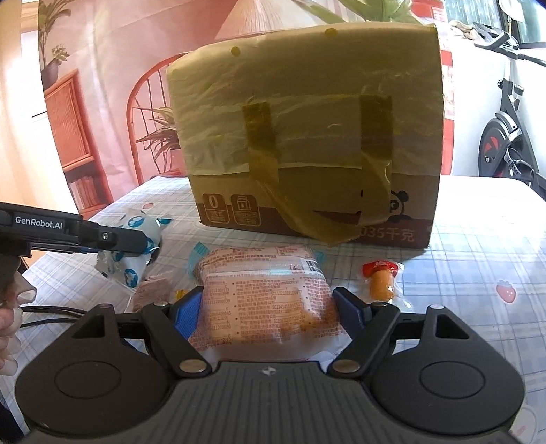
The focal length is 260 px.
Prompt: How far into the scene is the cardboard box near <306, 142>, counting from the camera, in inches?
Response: 9.0

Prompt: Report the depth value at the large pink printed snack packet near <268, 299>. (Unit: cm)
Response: 11.9

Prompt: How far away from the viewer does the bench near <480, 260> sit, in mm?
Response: 203

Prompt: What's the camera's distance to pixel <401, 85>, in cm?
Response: 17.1

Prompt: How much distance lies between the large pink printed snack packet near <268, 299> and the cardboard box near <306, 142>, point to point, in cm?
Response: 15.8

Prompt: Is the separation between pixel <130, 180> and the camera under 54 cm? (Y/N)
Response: N

